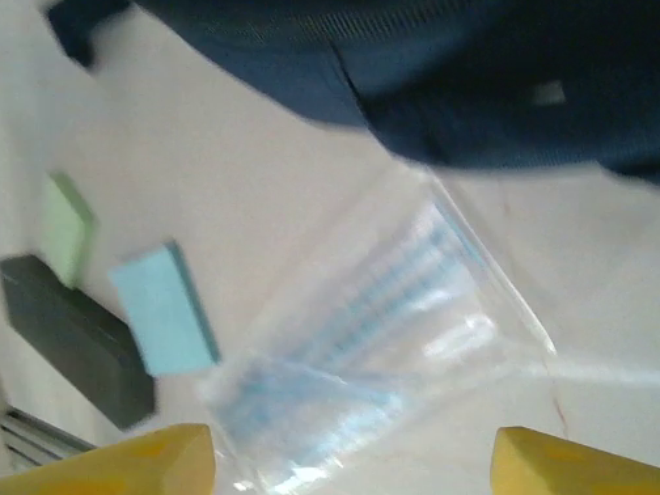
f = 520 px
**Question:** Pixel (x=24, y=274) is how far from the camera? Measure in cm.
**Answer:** about 42.8 centimeters

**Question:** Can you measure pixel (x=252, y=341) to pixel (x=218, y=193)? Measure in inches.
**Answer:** about 3.2 inches

